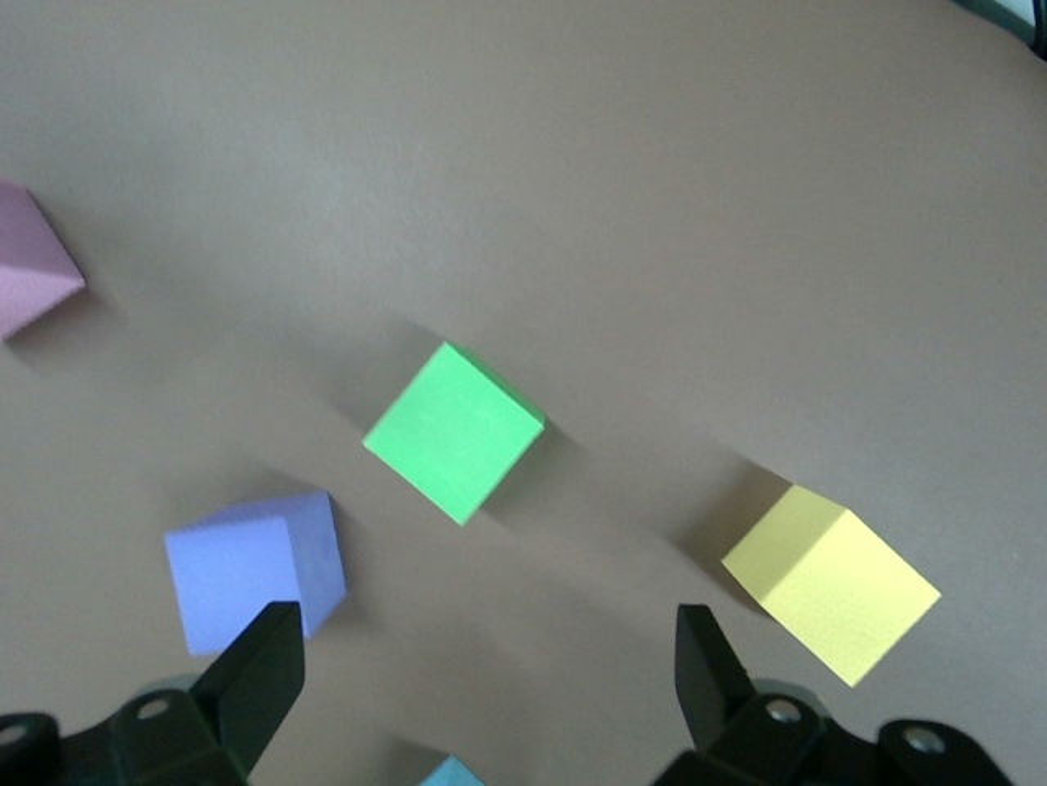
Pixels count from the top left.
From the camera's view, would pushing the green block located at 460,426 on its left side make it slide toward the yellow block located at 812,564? Yes.
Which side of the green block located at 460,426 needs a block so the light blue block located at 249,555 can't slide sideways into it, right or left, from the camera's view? Left.
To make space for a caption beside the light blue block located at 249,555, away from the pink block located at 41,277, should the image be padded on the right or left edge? Right.
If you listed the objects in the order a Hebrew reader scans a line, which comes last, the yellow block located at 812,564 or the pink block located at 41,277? The pink block.
